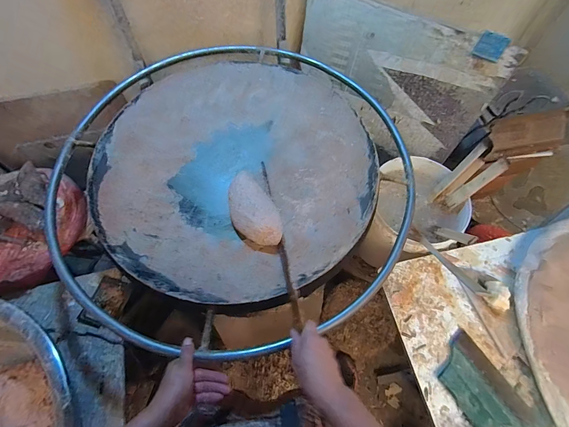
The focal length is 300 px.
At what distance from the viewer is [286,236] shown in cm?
60.2

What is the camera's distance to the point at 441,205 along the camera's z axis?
89.8 centimetres

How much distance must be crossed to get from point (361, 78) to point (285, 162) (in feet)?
1.719

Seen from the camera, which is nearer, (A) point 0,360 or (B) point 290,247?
(B) point 290,247

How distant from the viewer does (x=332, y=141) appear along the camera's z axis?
0.707 metres

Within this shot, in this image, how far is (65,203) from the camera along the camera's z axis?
2.614 ft

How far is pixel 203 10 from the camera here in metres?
0.876

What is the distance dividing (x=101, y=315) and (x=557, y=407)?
0.919m

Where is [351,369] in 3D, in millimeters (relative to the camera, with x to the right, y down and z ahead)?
(270, 630, 1211)

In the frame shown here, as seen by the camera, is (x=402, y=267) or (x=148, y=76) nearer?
(x=402, y=267)

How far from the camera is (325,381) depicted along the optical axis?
43.1 centimetres

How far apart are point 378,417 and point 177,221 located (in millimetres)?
1164

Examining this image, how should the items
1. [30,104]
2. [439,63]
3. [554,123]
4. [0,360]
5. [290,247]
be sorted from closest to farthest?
[290,247], [0,360], [439,63], [30,104], [554,123]

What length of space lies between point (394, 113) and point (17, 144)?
1.318 meters

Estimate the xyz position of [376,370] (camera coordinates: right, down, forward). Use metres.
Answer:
(0.387, 0.661, 1.263)

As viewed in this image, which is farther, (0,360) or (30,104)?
(30,104)

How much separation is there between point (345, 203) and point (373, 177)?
98mm

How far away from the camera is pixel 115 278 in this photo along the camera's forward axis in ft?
2.557

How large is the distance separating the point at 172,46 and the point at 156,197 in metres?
0.578

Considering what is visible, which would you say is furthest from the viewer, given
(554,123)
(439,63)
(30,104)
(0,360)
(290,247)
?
(554,123)

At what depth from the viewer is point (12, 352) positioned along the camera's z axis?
2.318ft

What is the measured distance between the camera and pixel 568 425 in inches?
23.60

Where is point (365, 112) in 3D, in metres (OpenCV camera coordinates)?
(0.287, -0.360, 1.064)
